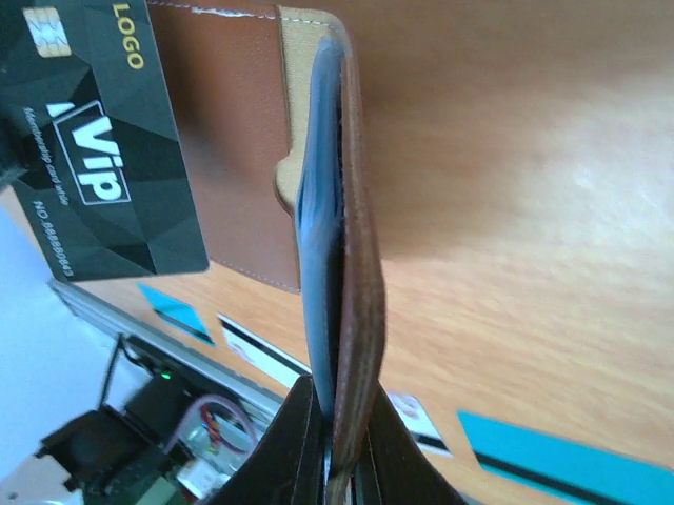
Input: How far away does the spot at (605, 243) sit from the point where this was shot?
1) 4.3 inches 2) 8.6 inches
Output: 1
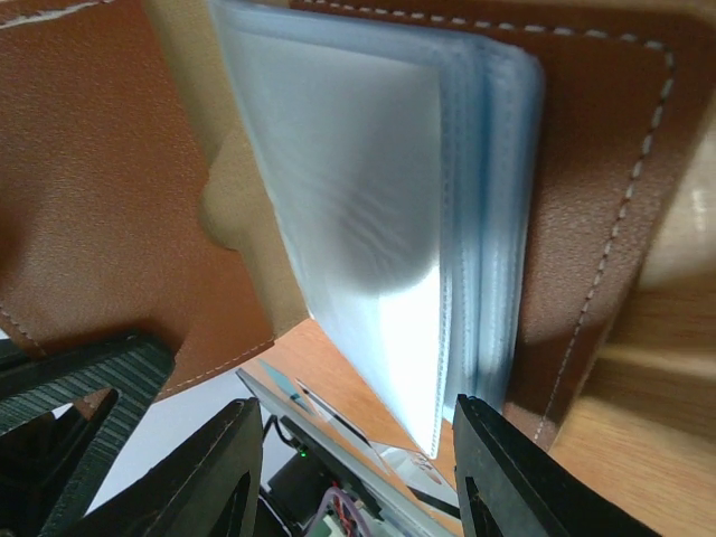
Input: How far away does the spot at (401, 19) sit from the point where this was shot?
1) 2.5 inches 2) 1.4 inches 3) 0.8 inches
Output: 1
